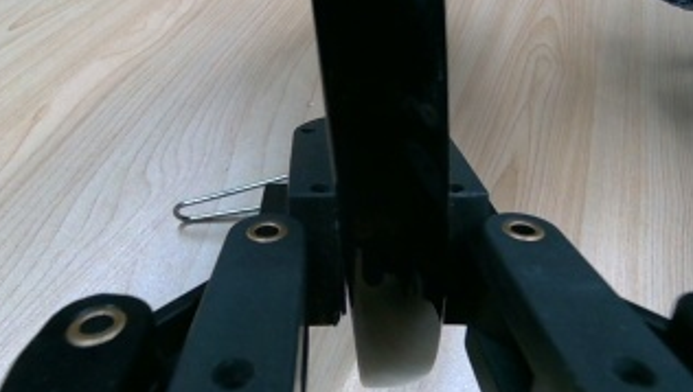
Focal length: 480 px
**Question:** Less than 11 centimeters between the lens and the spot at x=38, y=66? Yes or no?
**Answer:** No

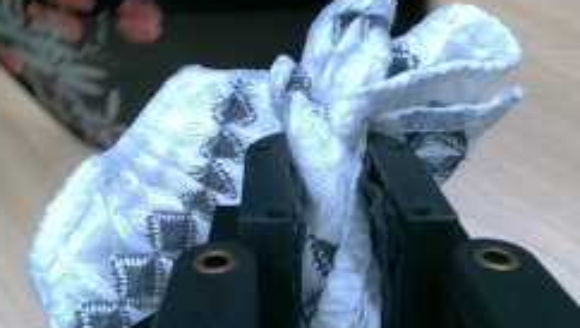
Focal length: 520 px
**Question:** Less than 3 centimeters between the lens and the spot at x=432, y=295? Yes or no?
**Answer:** No

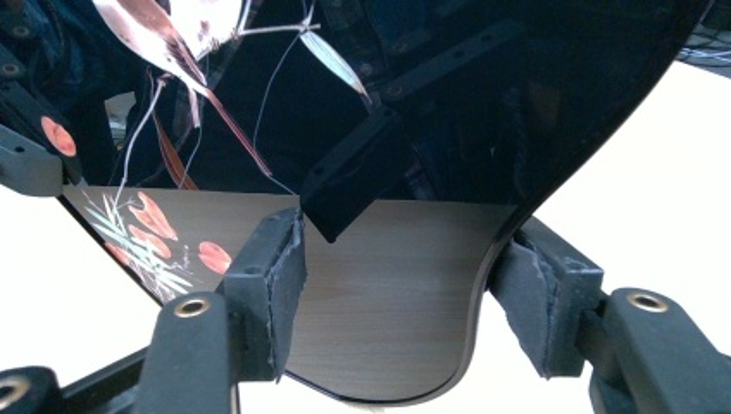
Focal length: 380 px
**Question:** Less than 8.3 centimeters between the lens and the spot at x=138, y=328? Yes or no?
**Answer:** No

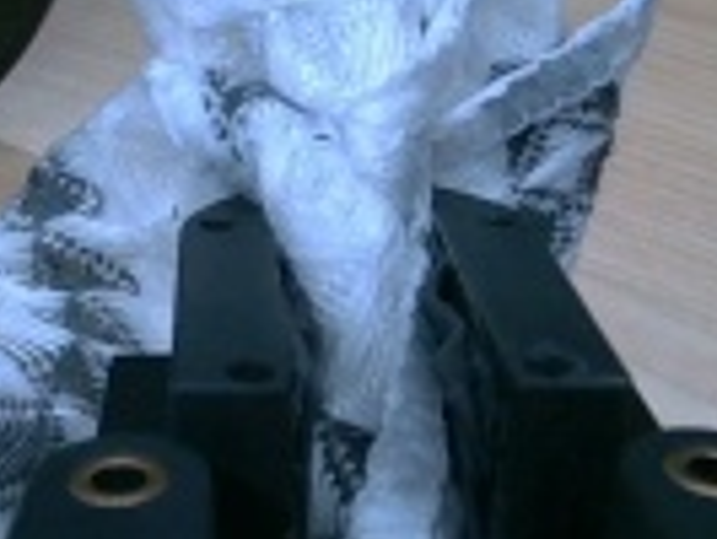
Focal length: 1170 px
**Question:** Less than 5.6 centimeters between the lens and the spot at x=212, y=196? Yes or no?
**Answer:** No

